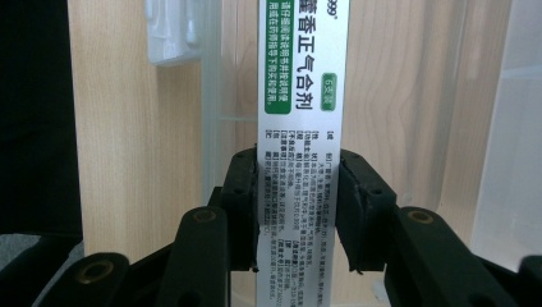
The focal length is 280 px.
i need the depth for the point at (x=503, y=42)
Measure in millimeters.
219 millimeters

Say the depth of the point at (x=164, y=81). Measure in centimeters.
21 centimeters

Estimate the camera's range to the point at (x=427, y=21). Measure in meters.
0.21 meters

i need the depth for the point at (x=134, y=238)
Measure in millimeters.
224 millimeters

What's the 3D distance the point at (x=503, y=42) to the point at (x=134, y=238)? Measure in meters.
0.33 meters

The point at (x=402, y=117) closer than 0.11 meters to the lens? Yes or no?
No

